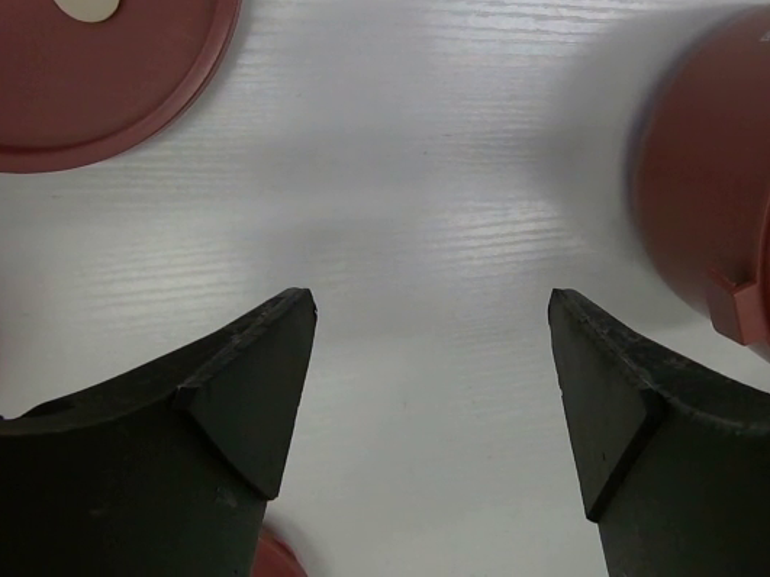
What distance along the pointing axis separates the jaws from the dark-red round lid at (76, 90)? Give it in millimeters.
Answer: about 75 mm
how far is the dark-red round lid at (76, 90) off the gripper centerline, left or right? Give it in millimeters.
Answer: left by 119 mm
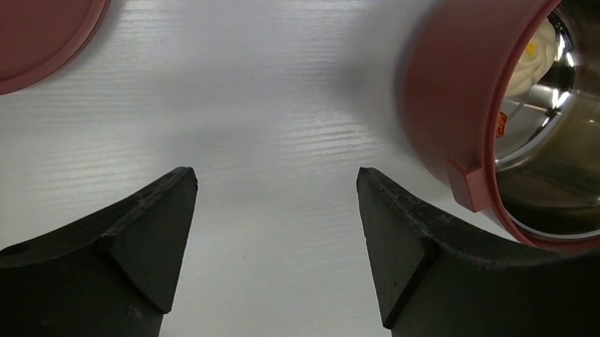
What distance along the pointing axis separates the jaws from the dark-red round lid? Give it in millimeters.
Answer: about 73 mm
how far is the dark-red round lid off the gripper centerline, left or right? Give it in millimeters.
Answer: left by 123 mm
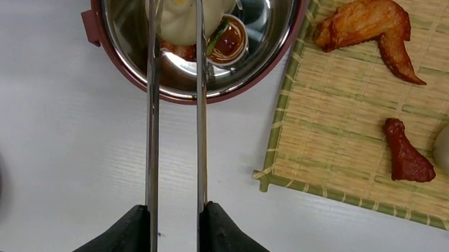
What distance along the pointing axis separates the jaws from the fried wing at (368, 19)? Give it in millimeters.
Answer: about 174 mm
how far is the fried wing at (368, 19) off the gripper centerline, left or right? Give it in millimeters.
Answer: right by 150 mm
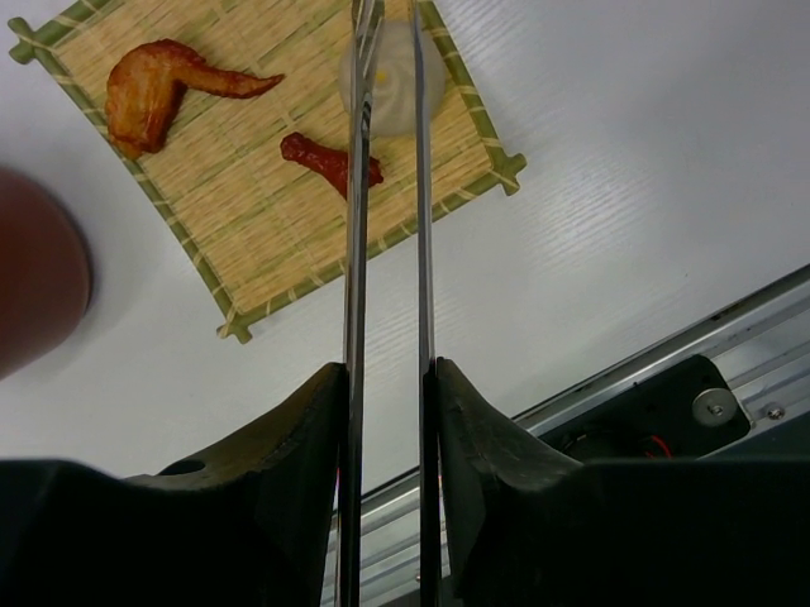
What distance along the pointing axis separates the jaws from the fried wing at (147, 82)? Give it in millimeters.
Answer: about 197 mm
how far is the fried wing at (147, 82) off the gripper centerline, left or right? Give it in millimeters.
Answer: left by 141 mm
